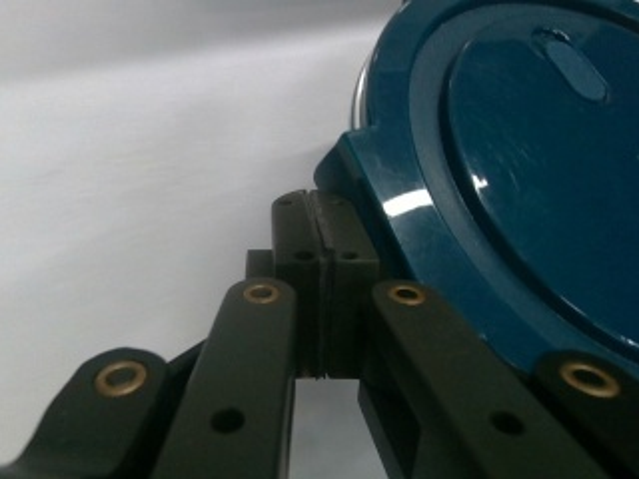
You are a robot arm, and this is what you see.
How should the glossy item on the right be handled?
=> Grip it gently but firmly, because its smooth surface could slip or get scratched.
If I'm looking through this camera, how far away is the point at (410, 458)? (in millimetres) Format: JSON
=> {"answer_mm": 68}
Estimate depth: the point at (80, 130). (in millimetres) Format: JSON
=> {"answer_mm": 150}
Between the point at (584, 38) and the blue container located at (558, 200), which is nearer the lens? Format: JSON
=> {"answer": "blue container located at (558, 200)"}
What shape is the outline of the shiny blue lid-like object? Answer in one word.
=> Round
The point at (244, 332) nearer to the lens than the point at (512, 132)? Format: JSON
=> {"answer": true}
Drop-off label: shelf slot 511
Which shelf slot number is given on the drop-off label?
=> The label gives shelf slot 511.
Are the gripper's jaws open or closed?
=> Closed, fingertips together
